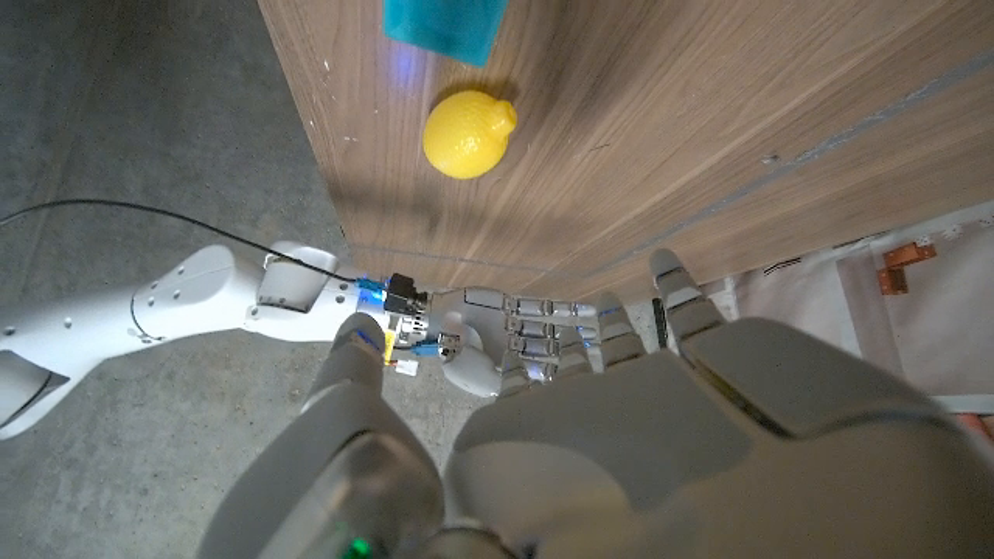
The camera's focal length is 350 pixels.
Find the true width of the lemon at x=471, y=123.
roughly 6.7 cm
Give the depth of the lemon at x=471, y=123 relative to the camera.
roughly 26.0 cm
